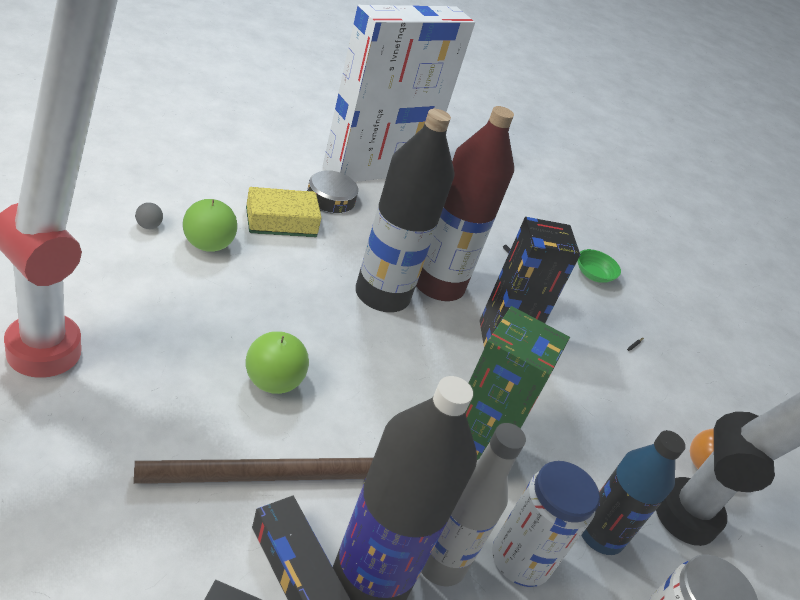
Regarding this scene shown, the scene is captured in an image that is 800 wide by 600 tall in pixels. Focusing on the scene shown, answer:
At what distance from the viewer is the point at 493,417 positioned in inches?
36.05

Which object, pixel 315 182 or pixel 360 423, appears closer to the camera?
pixel 360 423

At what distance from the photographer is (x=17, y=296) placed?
87.4cm

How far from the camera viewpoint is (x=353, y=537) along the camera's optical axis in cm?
76.3

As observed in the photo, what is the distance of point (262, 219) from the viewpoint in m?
1.210

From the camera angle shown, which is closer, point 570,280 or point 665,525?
point 665,525

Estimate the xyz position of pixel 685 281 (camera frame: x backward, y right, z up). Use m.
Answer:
(-1.436, 0.526, 0.034)

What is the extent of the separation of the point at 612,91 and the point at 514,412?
1368 mm

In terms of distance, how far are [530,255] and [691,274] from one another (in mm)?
561

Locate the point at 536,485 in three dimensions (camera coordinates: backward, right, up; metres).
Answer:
(-0.813, 0.142, -0.193)

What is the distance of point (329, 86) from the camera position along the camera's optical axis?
1.649 meters

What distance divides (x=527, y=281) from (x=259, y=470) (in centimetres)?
44.0

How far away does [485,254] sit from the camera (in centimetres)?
134.1

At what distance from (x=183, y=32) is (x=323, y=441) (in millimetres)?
1088

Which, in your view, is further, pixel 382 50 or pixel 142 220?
pixel 382 50

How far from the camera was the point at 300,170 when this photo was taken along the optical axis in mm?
1389

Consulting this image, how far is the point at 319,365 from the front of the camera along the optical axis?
105.5 cm
